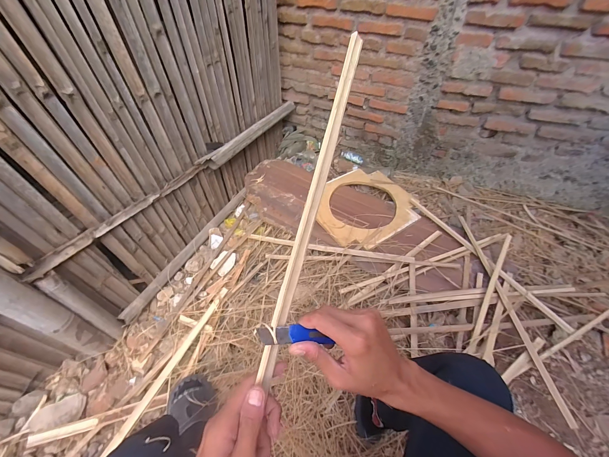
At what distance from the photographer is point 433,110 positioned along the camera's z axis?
129.7cm

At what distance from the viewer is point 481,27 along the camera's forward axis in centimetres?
102.4

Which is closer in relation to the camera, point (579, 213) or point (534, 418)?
point (534, 418)

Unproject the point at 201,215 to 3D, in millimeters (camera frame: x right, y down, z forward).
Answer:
(-466, -60, 1173)

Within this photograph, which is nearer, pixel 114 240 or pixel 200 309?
pixel 114 240

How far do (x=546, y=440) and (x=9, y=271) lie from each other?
1.018m

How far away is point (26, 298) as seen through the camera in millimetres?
637

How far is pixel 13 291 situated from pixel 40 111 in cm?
42.7

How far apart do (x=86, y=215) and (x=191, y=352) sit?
20.91 inches

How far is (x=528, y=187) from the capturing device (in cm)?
135.8

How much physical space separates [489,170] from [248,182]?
1.289 metres

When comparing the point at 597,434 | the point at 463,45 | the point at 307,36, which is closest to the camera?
the point at 597,434

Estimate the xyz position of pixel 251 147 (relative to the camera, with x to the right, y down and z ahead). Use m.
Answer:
(-0.292, -0.445, 1.420)

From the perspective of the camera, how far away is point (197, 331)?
2.879 feet

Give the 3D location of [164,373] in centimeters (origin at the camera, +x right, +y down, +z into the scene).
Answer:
(-43.5, 44.9, 80.2)

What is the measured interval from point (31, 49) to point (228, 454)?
33.75 inches

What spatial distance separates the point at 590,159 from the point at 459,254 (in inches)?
30.59

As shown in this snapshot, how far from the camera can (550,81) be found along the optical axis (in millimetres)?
1058

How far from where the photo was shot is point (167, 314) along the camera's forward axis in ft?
3.067

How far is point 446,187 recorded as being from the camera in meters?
1.424

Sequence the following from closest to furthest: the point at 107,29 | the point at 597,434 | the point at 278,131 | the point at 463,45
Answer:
the point at 107,29 → the point at 597,434 → the point at 463,45 → the point at 278,131

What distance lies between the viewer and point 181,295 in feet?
3.219

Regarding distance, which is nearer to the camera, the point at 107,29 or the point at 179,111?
the point at 107,29
